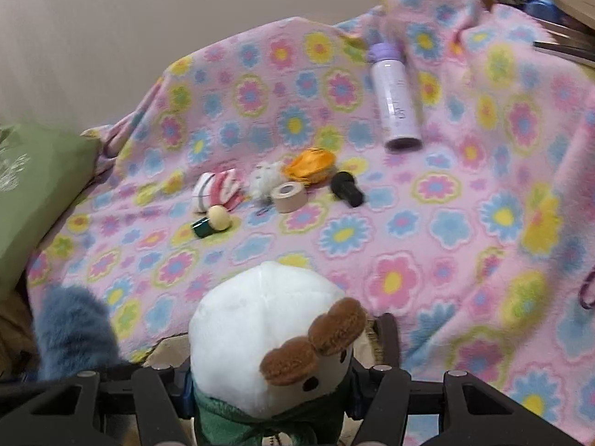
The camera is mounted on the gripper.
**Question:** Would you say the tape roll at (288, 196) is narrower than 9 centimeters?
Options: No | Yes
**Answer:** Yes

**Question:** In camera depth, does carrying the plush toy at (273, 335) to the tape roll take it farther from the lens or closer to the lens?
Options: farther | closer
**Answer:** farther

**Question:** I need the image direction: is the tape roll up or down from the plush toy in this shot?
Options: down | up
**Answer:** up

